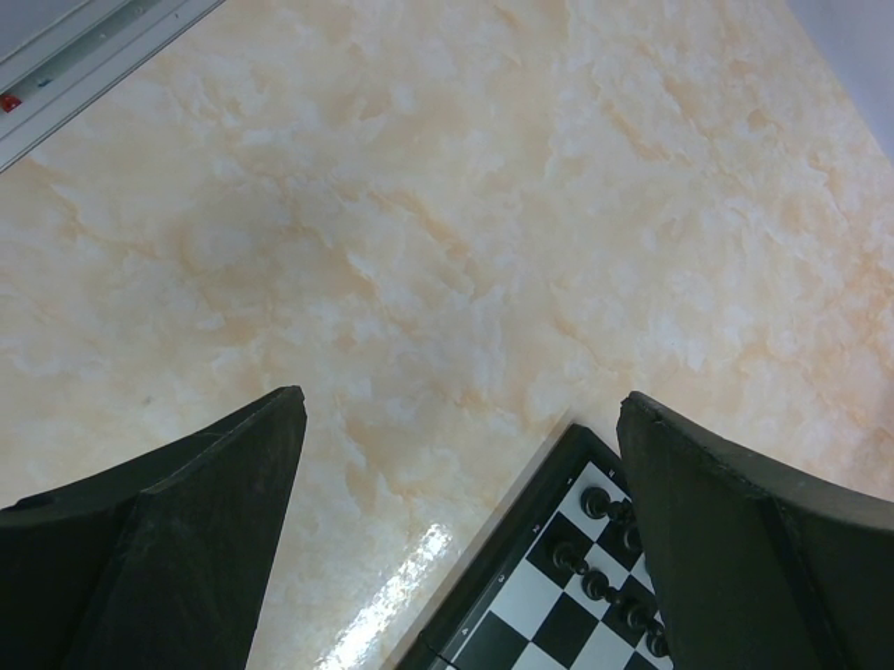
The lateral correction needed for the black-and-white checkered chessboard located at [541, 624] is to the right.
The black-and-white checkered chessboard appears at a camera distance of 29.3cm.
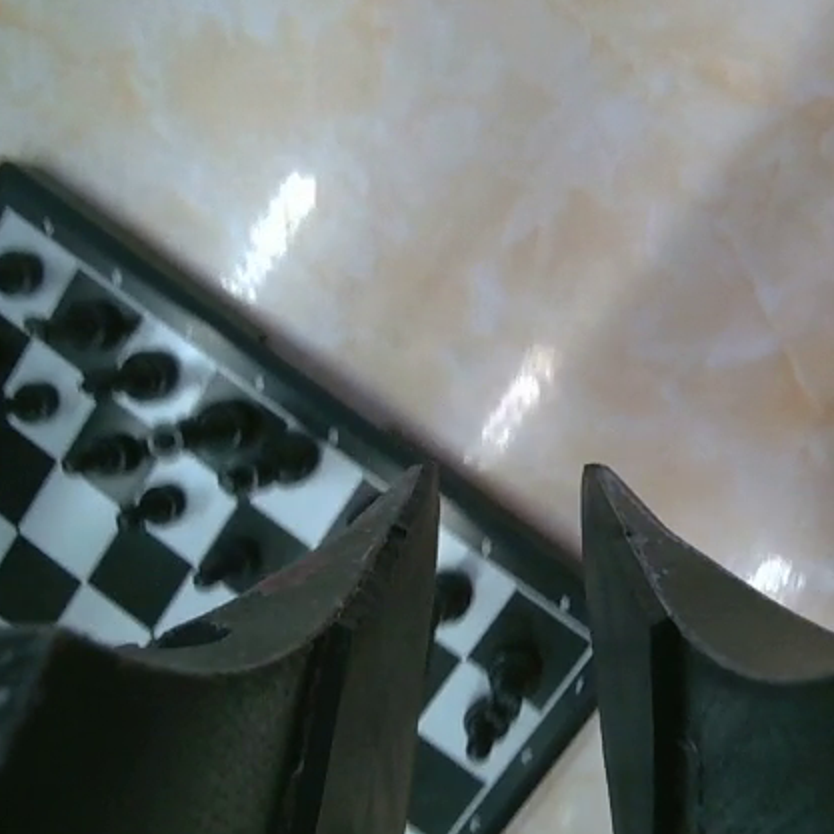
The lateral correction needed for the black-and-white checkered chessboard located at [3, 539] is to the left.
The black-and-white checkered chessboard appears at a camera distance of 28.4cm.
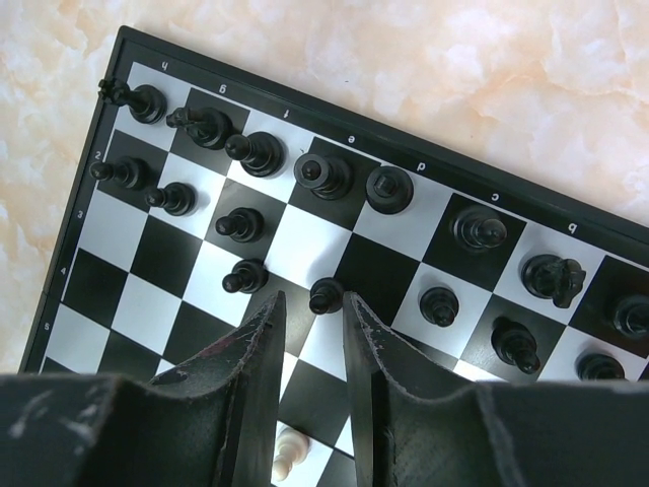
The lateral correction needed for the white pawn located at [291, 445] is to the left.
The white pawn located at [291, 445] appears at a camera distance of 17.9cm.
